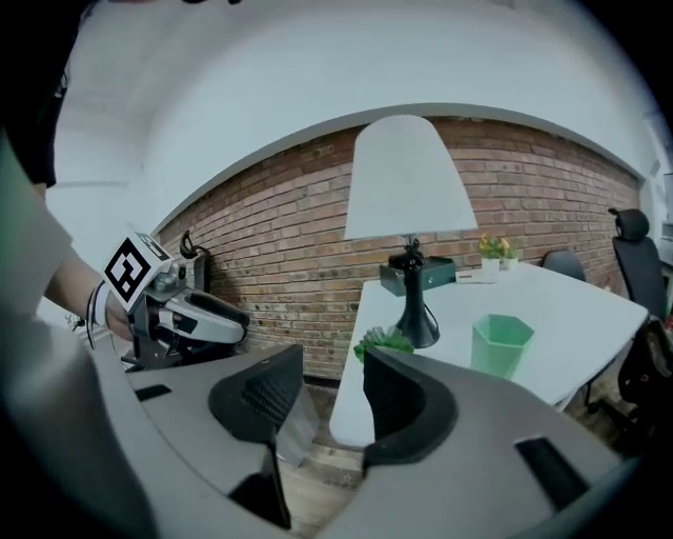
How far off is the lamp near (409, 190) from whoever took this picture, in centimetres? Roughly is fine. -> 17 centimetres
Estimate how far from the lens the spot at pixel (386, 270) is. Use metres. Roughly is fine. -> 0.55 metres
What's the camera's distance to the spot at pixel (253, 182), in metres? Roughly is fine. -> 0.80 metres
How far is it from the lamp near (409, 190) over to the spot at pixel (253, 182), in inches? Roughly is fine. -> 37 inches
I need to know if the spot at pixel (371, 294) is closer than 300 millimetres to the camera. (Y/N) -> N
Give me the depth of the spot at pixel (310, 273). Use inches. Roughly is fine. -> 32 inches
